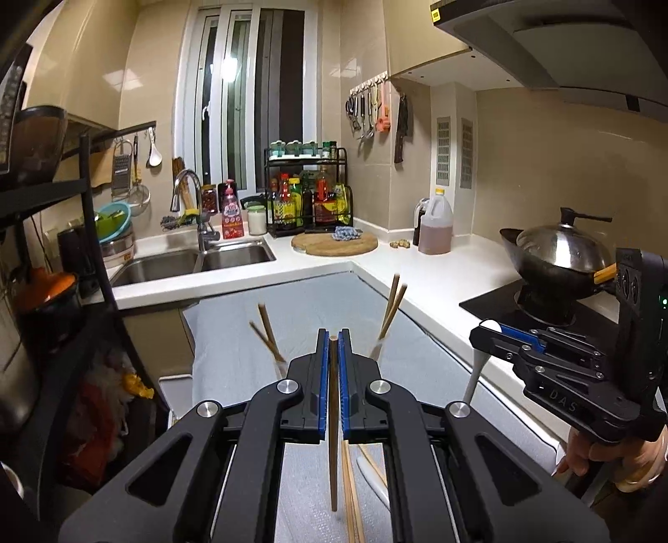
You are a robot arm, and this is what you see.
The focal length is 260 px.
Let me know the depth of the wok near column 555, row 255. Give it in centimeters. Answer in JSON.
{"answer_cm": 39.8}
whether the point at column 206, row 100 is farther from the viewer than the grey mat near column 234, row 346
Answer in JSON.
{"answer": true}
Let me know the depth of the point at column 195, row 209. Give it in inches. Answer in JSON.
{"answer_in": 37.3}
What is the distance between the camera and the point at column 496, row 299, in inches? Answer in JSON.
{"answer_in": 22.8}
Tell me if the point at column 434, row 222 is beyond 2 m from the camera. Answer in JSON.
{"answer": false}
